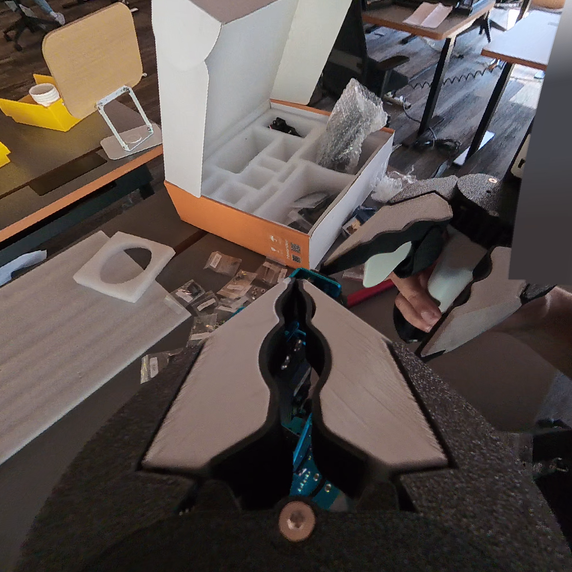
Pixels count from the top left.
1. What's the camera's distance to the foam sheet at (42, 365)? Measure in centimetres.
46.7 cm.
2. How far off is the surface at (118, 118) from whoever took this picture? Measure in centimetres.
The depth is 145.2 cm.
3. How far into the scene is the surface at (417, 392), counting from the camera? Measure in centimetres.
7.6 cm, roughly.
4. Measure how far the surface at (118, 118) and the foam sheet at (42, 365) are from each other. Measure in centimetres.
approx 132.2 cm
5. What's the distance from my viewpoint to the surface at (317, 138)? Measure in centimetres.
Its depth is about 65.5 cm.
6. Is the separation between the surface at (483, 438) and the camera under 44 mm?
no
